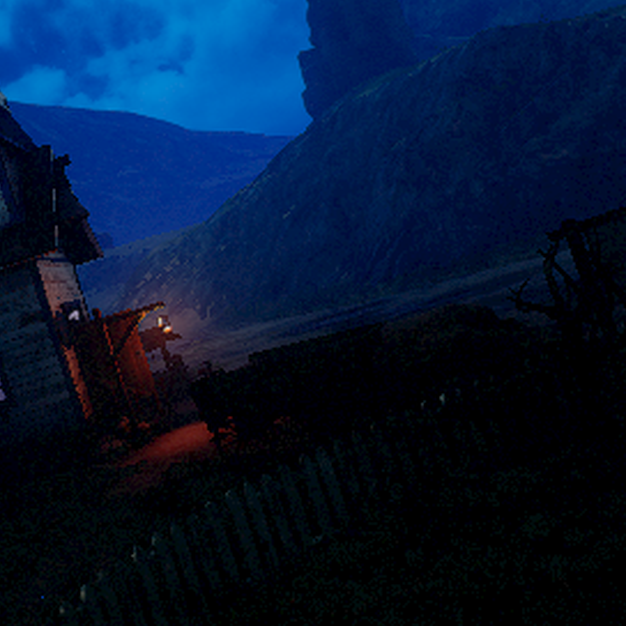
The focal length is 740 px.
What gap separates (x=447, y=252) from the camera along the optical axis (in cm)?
3997

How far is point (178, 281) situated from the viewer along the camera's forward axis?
62.6m

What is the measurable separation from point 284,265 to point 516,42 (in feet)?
67.2

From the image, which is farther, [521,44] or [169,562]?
[521,44]

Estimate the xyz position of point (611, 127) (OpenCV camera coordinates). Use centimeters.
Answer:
(1360, -886, 3810)

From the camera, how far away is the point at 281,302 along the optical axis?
166 feet

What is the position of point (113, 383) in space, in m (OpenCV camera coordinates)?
(-4.88, 1.74, 17.69)

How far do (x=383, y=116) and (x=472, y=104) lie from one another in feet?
37.7

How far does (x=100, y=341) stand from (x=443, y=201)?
2828 centimetres

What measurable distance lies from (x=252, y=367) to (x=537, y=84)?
119 ft

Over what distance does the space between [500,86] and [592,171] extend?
10150mm

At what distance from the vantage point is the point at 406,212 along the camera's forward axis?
44.6 meters

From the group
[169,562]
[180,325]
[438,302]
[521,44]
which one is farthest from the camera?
[180,325]

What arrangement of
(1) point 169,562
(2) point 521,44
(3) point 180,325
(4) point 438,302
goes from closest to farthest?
(1) point 169,562, (4) point 438,302, (2) point 521,44, (3) point 180,325

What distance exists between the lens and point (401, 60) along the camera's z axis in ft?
240

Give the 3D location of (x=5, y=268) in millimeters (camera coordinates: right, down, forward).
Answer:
(-6804, -971, 15421)

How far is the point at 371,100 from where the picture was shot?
58.7 metres

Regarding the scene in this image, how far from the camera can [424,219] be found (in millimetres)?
42611

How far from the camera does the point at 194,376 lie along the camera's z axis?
26.9 meters

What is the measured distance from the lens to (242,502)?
7.75m

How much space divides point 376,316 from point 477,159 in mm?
16717

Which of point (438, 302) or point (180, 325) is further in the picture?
point (180, 325)

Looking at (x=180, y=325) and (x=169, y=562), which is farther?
(x=180, y=325)
